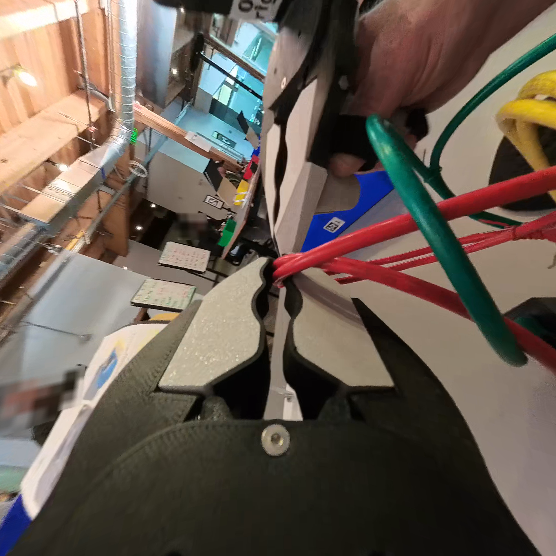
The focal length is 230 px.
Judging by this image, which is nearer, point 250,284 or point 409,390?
point 409,390

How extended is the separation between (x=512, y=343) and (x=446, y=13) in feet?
0.545

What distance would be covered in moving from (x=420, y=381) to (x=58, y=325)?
5008mm

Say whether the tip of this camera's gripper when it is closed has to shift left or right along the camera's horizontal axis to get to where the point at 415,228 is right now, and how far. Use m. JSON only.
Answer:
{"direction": "right", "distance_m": 0.040}

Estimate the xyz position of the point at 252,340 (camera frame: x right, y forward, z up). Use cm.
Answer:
(-0.8, 7.6, -2.0)

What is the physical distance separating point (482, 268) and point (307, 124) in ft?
0.831

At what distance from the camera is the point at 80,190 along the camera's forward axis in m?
3.047

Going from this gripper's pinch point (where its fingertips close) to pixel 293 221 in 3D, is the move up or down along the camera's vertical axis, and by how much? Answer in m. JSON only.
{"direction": "up", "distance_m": 0.023}

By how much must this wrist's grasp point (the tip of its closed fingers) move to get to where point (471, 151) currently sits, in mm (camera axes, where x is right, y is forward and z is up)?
(261, 173, 160)

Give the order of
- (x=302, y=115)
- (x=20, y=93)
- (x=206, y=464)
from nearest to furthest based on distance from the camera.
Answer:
(x=206, y=464), (x=302, y=115), (x=20, y=93)

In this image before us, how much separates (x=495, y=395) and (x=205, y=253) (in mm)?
1798

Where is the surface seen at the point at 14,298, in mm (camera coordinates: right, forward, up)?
(-3357, 2976, -257)

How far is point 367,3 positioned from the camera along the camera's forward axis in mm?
1068

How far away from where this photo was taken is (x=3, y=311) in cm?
285.9

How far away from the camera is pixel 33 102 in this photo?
9.517ft

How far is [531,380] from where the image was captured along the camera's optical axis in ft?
0.625

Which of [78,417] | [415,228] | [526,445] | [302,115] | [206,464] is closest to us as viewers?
[206,464]

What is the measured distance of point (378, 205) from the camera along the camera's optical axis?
454 mm

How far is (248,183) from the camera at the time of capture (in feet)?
10.571

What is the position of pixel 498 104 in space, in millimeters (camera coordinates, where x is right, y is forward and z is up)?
(287, 304, 225)

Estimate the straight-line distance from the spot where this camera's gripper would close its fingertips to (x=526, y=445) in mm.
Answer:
241

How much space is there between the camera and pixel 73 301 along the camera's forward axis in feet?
12.647

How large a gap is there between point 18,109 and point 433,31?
14.821ft

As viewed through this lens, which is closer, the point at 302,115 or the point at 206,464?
the point at 206,464

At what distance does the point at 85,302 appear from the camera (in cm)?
393.0

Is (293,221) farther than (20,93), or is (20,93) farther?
(20,93)

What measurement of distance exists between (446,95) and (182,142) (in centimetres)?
497.3
